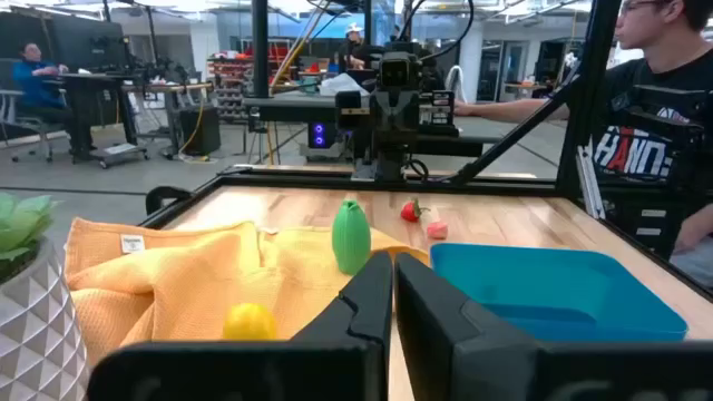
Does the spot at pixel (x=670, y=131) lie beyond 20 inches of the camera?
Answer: yes
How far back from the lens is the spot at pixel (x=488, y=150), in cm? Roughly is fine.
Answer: roughly 73 centimeters
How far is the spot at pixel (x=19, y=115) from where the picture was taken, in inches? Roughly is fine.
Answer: roughly 135 inches
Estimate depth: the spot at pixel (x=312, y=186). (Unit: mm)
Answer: roughly 755 millimeters
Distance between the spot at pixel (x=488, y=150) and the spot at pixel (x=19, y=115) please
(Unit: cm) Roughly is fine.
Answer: roughly 452 centimeters
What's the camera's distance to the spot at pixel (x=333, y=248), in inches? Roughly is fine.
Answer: roughly 18 inches
